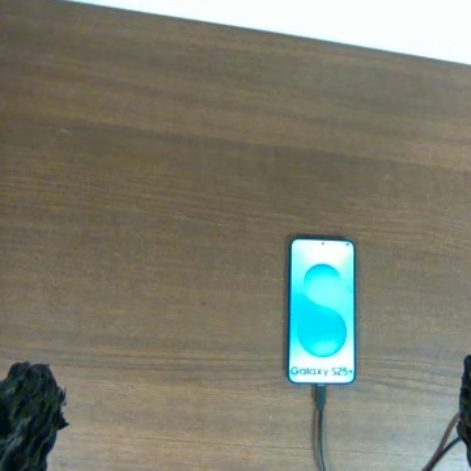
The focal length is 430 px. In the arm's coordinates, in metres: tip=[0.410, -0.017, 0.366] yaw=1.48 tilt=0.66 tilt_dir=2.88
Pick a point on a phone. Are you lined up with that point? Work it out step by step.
Phone: pixel (321, 274)
Going straight down, the gripper lands at: (216, 332)
Offset right in the image ≈ 0.116 m
Offset up in the image ≈ 0.065 m
Image right, in the arm's axes = (cos(yaw), sin(yaw)) = (cos(1.48), sin(1.48)) = (0.091, 0.996)
Image up, in the arm's axes = (-sin(yaw), cos(yaw)) = (-0.996, 0.091)
Move = offset right × image right + offset up × image up = 0.116 × (0.091, 0.996) + 0.065 × (-0.996, 0.091) = (-0.054, 0.121) m
Goal = tip + move = (0.410, -0.017) + (-0.054, 0.121) = (0.356, 0.104) m
Length of the move = √((-0.054)² + 0.121²) = 0.133 m
Lined up (within 0.02 m)? 0.133 ≥ 0.02, so no
